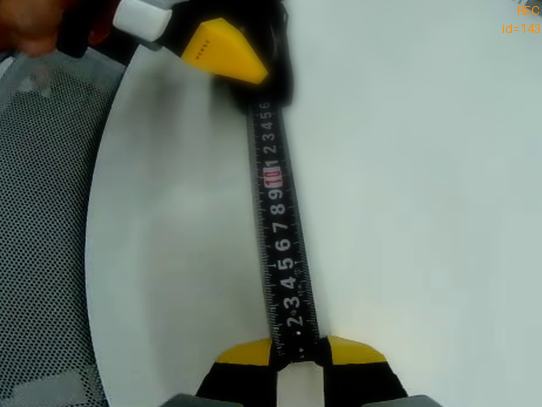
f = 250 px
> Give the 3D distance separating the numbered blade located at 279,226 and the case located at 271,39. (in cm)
11.0 cm
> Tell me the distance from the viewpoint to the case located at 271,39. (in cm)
12.5 cm
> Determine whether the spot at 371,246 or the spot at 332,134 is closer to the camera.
The spot at 371,246
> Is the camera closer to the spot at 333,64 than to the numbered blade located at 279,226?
Nope
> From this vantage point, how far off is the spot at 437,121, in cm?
14.8 cm
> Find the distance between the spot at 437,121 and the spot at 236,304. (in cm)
18.8 cm
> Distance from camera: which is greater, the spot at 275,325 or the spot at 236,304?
The spot at 236,304
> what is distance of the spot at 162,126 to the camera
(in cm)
19.4 cm
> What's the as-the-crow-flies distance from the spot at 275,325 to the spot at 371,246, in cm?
6.8 cm
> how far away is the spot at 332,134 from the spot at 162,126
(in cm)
14.2 cm
